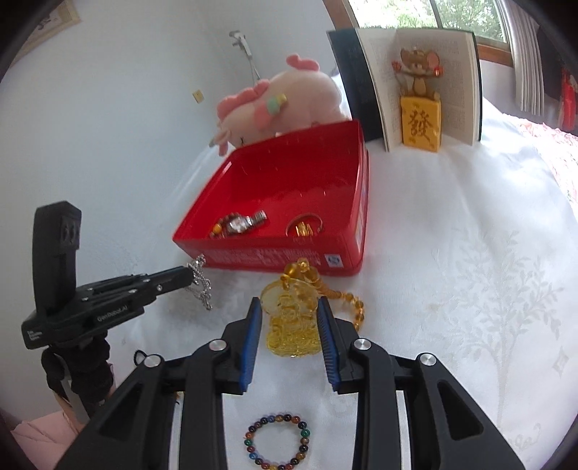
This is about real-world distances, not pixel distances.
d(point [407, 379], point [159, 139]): 151.2 cm
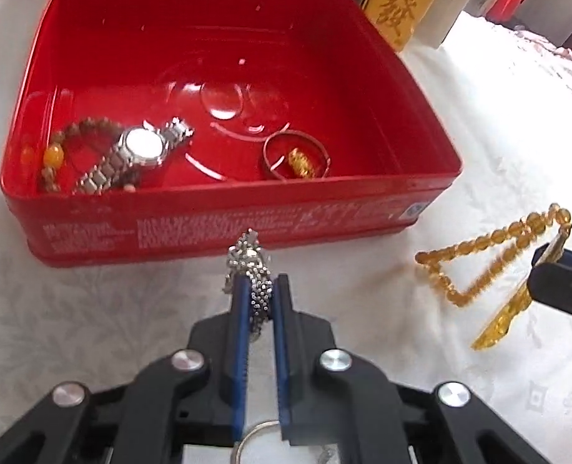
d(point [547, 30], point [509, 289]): 268.8 cm
